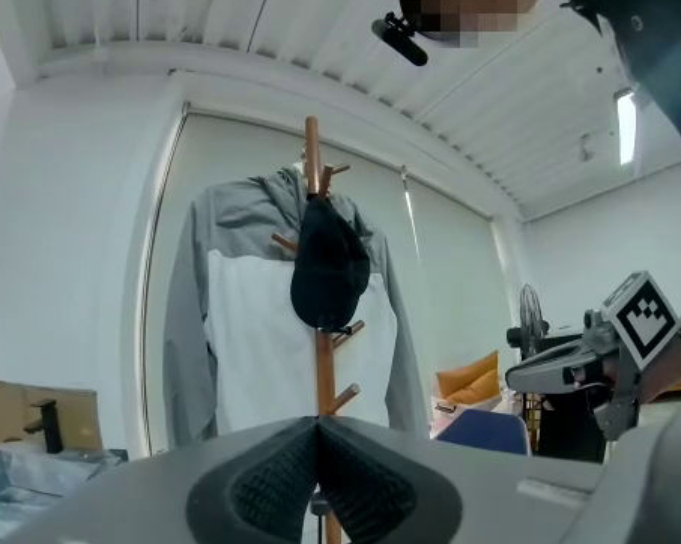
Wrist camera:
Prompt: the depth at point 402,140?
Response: ~1.8m

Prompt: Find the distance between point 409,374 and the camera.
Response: ~0.5m

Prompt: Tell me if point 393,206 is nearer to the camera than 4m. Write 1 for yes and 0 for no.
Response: 1

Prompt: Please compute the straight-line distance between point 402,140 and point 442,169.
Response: ~0.6m

